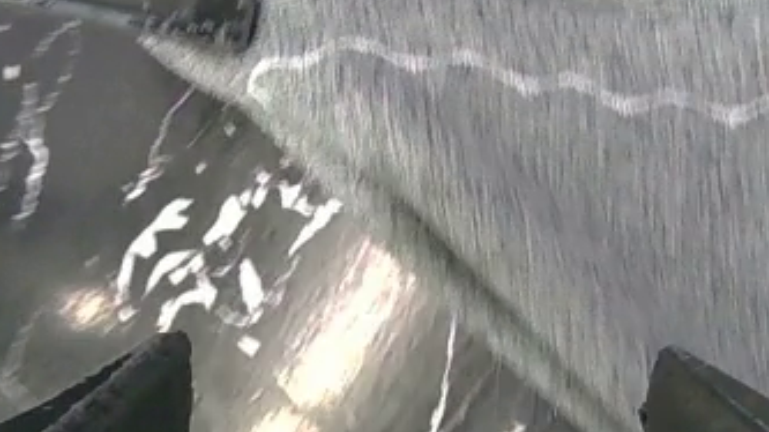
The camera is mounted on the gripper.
1. how far sideways is the cloth at x=723, y=42 from the tool tip
Give it in mm. Number only. Use signs: + is right.
72
2. How far does the TCP still need to travel forward to reach the level of the cloth at x=723, y=42? Give it in mm. Number only.
88
